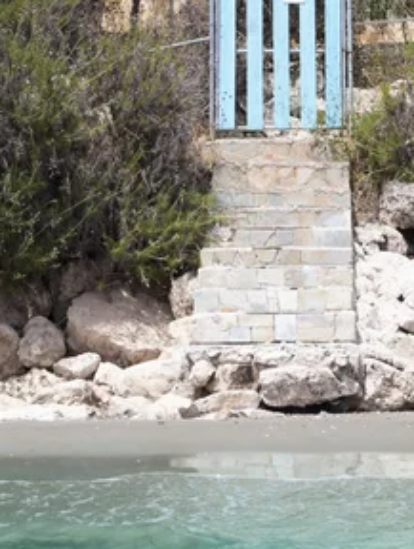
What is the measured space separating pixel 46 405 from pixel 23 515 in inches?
113

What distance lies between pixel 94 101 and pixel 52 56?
18.8 inches

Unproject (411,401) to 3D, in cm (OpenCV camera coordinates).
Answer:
(130, 81, 755)

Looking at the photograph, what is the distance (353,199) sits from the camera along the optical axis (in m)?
9.78

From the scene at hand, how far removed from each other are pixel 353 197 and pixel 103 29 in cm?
284

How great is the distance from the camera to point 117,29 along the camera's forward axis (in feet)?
38.7

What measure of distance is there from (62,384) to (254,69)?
12.2 feet

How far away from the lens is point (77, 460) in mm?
6064

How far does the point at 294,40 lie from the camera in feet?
43.0

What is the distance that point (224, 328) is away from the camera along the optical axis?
26.8ft

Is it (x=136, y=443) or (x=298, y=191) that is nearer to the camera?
(x=136, y=443)

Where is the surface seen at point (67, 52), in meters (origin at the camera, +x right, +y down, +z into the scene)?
(-1.12, -1.80, 9.84)

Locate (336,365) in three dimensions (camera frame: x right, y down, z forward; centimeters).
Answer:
(82, 57, 751)

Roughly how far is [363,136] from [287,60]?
91 centimetres

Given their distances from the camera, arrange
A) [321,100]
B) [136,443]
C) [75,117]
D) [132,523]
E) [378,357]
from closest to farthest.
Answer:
[132,523] < [136,443] < [378,357] < [75,117] < [321,100]

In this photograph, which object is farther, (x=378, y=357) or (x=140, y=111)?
(x=140, y=111)

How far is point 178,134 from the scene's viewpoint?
32.0ft

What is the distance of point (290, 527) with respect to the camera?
4464 millimetres

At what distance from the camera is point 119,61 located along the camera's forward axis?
32.1 ft

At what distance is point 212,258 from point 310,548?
16.2 feet

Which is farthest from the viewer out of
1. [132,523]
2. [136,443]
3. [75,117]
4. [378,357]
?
[75,117]

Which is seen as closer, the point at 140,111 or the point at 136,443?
the point at 136,443

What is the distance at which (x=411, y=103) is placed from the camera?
979 cm
